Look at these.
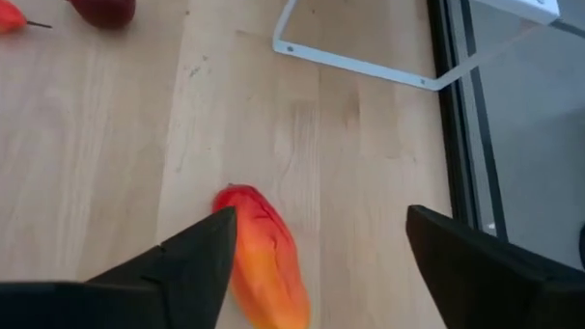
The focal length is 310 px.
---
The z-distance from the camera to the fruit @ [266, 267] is 8.2 in.
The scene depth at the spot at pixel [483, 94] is 67.6 in.
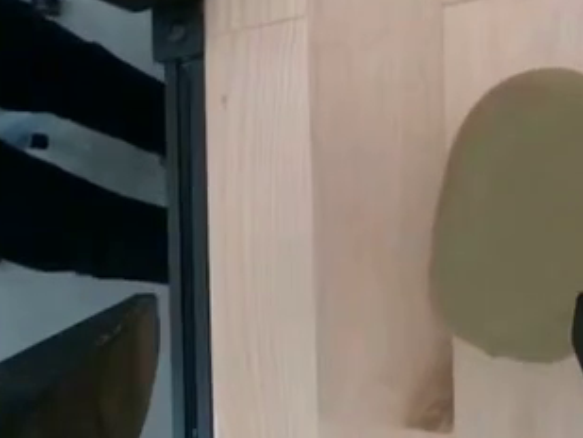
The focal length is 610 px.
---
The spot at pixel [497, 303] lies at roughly 5.5 in from the camera.
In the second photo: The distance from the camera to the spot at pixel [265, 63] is 8.6 in.
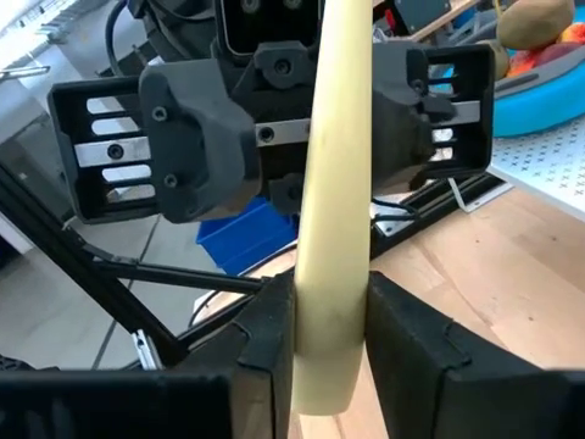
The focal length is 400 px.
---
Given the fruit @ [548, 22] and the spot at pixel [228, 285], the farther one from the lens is the spot at pixel [228, 285].
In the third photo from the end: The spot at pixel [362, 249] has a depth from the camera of 11.6 in.
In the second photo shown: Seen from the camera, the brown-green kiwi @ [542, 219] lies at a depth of 5.3 in.
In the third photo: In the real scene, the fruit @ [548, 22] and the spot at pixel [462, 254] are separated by 10.9 in, point to point.
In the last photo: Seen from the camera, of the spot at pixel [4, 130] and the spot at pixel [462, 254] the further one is the spot at pixel [4, 130].
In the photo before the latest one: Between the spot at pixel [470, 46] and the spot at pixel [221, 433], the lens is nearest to the spot at pixel [470, 46].
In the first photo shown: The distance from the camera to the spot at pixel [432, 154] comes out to 14.0 in.
